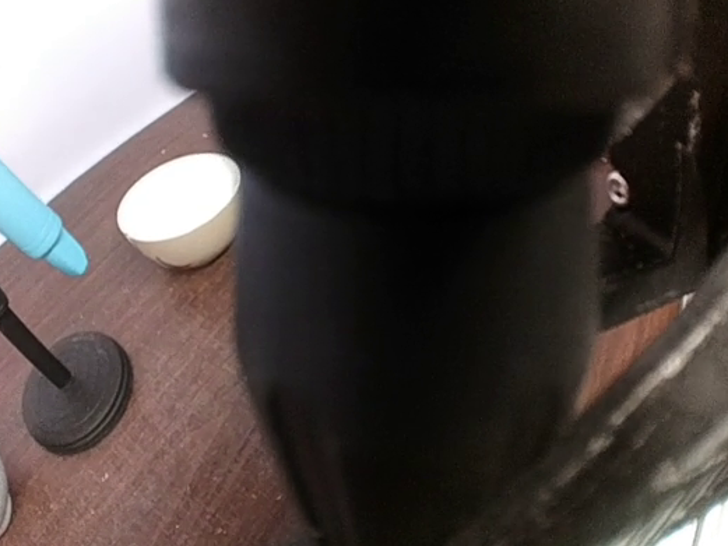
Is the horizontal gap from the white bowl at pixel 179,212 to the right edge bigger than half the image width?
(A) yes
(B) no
A

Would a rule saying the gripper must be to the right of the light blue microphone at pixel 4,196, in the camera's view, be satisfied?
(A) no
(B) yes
B

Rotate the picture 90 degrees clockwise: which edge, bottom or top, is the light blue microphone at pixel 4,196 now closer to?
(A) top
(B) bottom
A

